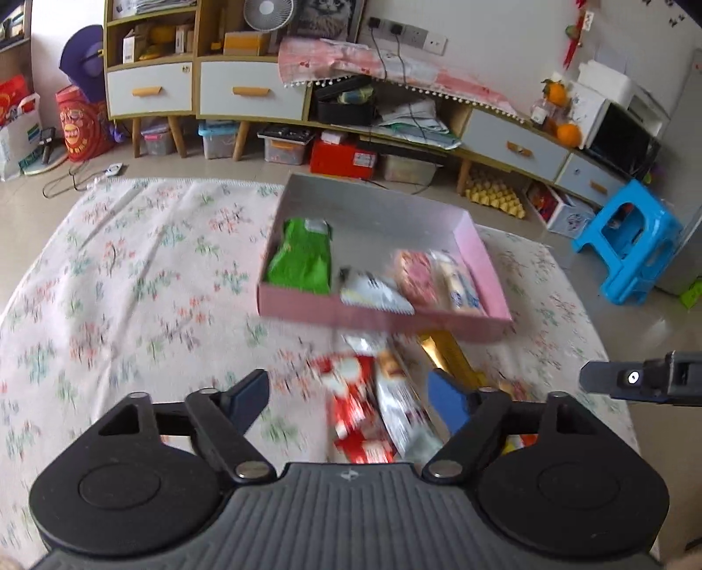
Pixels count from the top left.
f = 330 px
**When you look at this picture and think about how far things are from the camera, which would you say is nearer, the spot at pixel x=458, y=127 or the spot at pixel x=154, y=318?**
spot at pixel x=154, y=318

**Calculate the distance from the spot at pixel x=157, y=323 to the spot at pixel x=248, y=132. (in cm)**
97.1

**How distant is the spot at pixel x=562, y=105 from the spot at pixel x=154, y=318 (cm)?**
143.9

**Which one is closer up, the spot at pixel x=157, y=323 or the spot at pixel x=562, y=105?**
spot at pixel x=157, y=323

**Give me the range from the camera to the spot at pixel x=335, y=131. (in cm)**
101.0

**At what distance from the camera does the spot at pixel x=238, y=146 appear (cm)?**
102.9

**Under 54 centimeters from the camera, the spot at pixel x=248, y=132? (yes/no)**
no

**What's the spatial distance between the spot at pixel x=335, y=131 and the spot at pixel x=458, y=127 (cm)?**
42.7

